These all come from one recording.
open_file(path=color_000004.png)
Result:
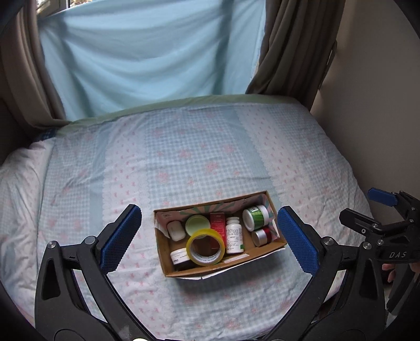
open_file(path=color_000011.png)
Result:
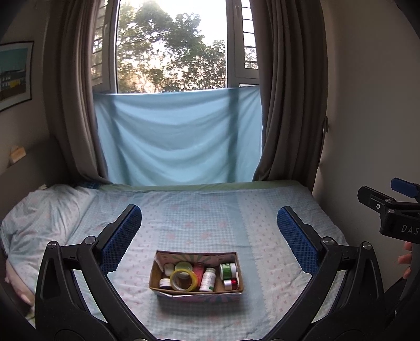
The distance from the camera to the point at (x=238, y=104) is 106.9cm.
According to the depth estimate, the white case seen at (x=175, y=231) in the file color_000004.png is 41.7cm from the camera.
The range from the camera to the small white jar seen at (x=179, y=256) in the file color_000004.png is 34.5cm.
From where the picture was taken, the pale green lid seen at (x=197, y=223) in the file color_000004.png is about 41.6cm away.
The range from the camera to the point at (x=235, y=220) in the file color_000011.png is 78.9cm.
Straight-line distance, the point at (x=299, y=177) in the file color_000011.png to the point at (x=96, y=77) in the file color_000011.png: 178.4cm.
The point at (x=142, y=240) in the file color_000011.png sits 66.9cm from the camera.
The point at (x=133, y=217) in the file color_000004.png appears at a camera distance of 9.9cm.
